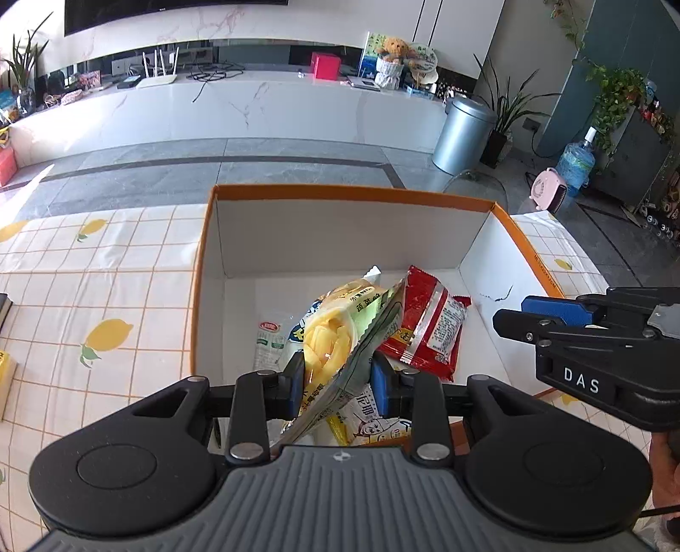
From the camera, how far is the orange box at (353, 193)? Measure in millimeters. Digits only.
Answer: 275
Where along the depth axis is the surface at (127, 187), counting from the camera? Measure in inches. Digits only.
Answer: 40.5
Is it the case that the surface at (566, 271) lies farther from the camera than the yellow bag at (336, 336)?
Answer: yes
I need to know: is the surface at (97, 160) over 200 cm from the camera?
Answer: no
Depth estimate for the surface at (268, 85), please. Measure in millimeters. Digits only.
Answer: 1213
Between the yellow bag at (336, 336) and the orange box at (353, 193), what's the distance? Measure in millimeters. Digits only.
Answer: 171
